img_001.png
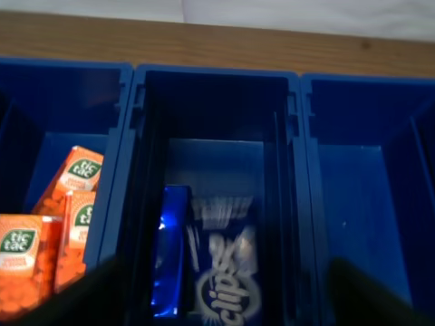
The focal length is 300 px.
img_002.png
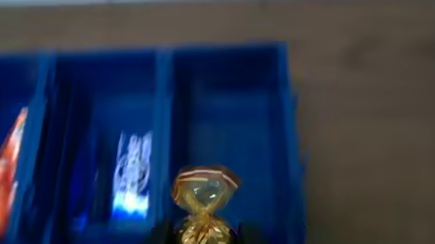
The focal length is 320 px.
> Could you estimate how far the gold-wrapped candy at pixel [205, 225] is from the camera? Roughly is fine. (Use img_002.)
0.08 m
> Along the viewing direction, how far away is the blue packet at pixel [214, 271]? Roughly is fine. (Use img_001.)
0.19 m
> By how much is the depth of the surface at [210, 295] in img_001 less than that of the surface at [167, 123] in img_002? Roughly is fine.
0.06 m
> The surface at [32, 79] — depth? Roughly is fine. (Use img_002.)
0.30 m
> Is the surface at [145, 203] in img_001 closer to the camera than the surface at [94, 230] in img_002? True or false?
true
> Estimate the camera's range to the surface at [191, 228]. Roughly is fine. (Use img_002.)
0.08 m
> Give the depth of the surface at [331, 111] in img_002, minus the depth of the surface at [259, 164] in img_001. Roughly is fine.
0.09 m
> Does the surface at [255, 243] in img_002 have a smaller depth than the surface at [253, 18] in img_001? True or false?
true
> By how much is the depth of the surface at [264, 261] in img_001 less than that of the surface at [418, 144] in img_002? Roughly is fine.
0.12 m
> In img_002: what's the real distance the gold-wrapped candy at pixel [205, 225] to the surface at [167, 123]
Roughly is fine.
0.17 m
